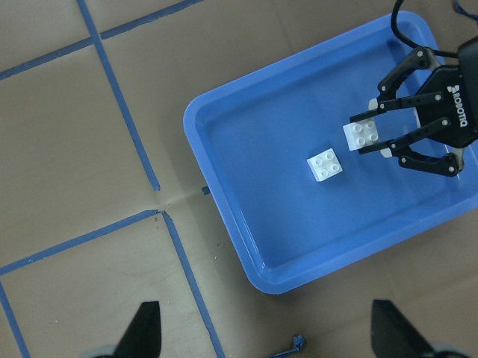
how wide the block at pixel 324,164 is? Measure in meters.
0.036 m

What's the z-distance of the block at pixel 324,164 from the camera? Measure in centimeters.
44.3 cm

